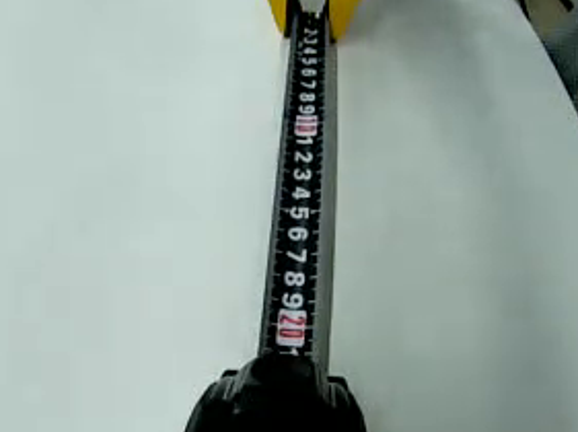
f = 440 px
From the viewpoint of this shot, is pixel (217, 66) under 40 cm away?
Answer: yep
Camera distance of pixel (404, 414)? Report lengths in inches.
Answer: Depth: 6.0 in.
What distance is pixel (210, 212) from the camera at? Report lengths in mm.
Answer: Looks like 199 mm.
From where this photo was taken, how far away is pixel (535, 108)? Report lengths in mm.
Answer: Roughly 240 mm from the viewpoint.
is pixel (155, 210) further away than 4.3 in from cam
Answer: yep
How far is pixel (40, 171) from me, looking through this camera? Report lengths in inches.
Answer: It's about 8.6 in away.
